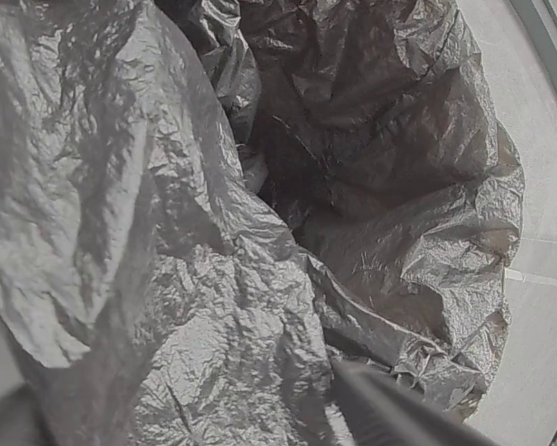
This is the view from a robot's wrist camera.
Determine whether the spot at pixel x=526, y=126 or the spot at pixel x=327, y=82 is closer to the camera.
spot at pixel x=327, y=82

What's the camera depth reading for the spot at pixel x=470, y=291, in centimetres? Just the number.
14.3

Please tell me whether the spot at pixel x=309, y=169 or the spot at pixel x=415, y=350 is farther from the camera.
spot at pixel x=309, y=169

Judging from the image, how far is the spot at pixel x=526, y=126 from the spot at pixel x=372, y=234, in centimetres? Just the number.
73.1

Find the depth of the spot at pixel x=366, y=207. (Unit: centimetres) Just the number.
19.0

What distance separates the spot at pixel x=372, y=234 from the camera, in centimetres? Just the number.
16.9

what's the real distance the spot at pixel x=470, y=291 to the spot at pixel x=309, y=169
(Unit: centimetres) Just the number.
11.9

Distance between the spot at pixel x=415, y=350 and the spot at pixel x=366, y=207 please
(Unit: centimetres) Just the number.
8.5

